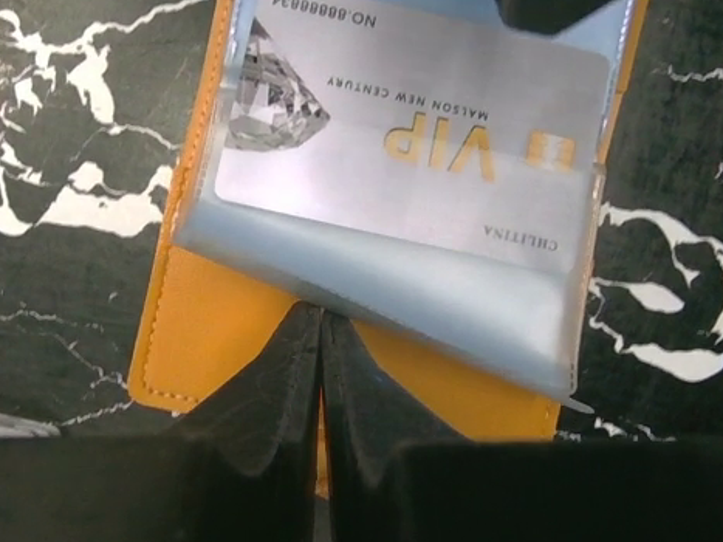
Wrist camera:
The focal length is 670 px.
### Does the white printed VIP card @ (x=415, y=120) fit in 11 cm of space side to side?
Yes

